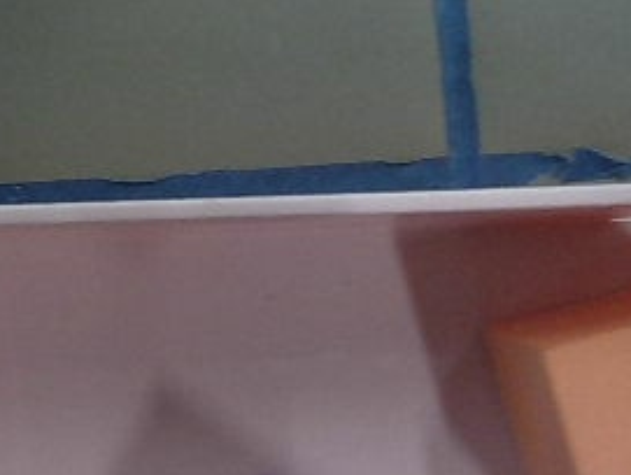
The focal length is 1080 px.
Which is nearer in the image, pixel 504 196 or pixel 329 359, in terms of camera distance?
pixel 504 196

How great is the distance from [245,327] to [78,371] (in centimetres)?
5.1

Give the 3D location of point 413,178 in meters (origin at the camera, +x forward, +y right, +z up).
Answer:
(0.331, 0.030, 0.018)

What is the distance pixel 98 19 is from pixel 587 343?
0.168 metres

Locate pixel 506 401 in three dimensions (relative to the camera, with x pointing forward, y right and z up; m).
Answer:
(0.330, 0.057, -0.049)

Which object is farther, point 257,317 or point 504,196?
point 257,317

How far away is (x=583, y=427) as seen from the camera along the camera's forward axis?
0.909 ft

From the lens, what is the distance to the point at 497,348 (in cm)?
32.7

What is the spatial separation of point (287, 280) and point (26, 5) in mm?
114

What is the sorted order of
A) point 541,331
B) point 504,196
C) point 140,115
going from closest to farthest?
1. point 504,196
2. point 541,331
3. point 140,115

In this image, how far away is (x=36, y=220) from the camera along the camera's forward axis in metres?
0.225

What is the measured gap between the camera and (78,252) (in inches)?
12.64

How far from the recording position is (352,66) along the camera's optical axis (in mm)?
328

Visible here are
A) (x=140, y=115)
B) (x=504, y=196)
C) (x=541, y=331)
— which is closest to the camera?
(x=504, y=196)

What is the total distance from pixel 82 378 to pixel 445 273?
0.371ft

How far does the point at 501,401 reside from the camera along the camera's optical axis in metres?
0.332

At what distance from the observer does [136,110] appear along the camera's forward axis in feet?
1.061

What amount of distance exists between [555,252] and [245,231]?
3.71 inches

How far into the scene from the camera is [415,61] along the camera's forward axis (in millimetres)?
330

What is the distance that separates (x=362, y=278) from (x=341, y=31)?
0.075m

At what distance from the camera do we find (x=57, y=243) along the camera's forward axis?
12.62 inches

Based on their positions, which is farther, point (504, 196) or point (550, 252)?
point (550, 252)

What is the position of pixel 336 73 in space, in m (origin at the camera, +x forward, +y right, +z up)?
(0.328, 0.006, 0.050)
